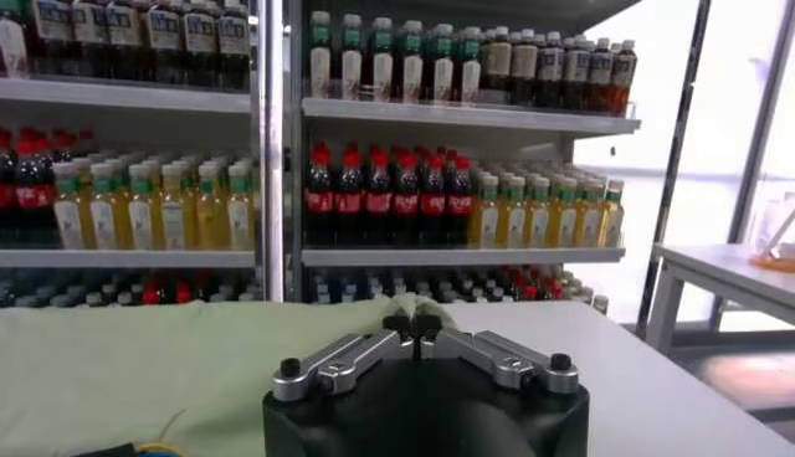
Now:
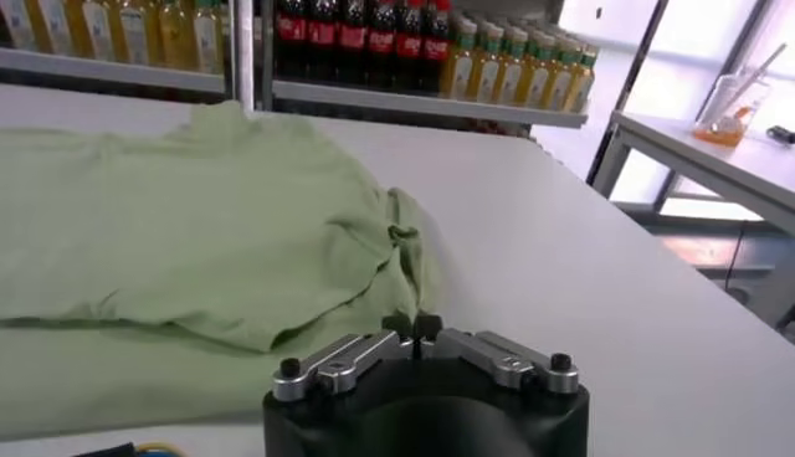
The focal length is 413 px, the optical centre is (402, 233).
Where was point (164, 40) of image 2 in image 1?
[200, 225]
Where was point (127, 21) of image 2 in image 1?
[167, 213]
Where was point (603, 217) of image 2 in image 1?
[717, 420]
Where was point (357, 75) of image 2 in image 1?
[384, 236]
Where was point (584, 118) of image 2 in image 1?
[621, 251]
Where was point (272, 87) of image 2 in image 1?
[301, 256]
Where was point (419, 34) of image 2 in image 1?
[442, 192]
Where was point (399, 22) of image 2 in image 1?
[422, 184]
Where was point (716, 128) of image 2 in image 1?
[778, 256]
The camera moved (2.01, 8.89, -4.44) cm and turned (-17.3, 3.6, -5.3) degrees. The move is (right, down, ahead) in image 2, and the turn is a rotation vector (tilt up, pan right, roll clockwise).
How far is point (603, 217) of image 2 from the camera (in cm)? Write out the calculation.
In image 1: (717, 420)
Lens distortion: small
With the camera's turn undone = (717, 420) rotated by (17.3, -3.6, 5.3) degrees = (642, 303)
Parallax in y = 303 - 217 = 86 px
Pixels from centre = 303 - 233 = 70 px
Depth = (focal length · move down - pixels from centre · move ahead) / parallax = (413 · 8.89 - 70 · (-4.44)) / 86 = (3671.57 - (-310.8)) / 86 = 3982.37 / 86 = 46.3 cm
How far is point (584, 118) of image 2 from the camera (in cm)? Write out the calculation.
In image 1: (621, 251)
Lens distortion: small
With the camera's turn undone = (621, 251) rotated by (17.3, -3.6, 5.3) degrees = (597, 145)
Parallax in y = 145 - 118 = 27 px
Pixels from centre = 145 - 233 = -88 px
Depth = (focal length · move down - pixels from centre · move ahead) / parallax = (413 · 8.89 - (-88) · (-4.44)) / 27 = (3671.57 - 390.72) / 27 = 3280.85 / 27 = 121.5 cm
